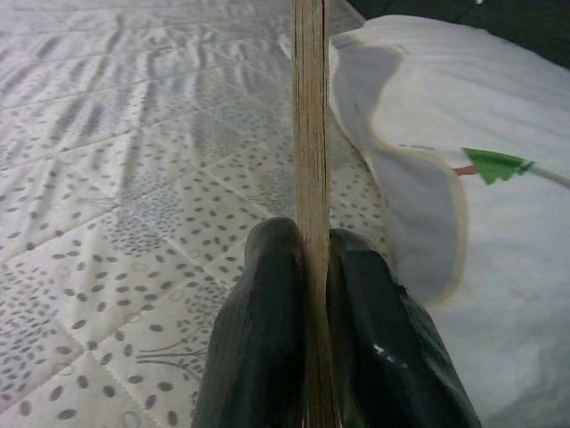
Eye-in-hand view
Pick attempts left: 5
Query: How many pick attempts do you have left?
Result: 5 pick attempts
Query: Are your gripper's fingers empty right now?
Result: No
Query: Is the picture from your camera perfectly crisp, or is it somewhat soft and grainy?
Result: Somewhat soft and grainy
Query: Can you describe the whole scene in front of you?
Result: My two dark gripper fingers are holding a thin, brownish object with fine lines running along it. Below is a pale quilted surface printed with small grey leaf-like spots. To the right is a white, pillow-like item with a grey patch and a green and reddish-brown design.
Query: What's the distance to the point @ (x=309, y=117) from the camera position? In millimeters, please. Number only.
Result: 97
